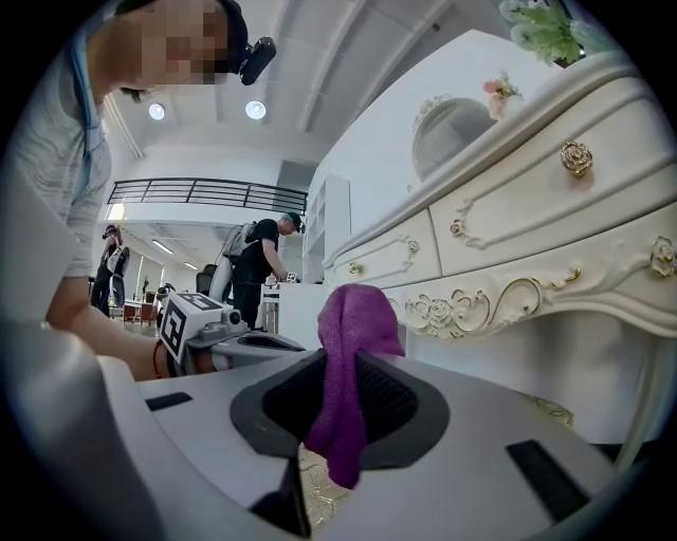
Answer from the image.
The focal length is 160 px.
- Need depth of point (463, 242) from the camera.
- Somewhere near 0.6 feet.
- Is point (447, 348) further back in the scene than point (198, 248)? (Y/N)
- N
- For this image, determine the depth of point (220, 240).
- I'd estimate 12.1 feet.
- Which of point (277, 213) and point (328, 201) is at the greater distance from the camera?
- The more distant is point (277, 213).
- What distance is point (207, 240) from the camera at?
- Maybe 11.7 feet.
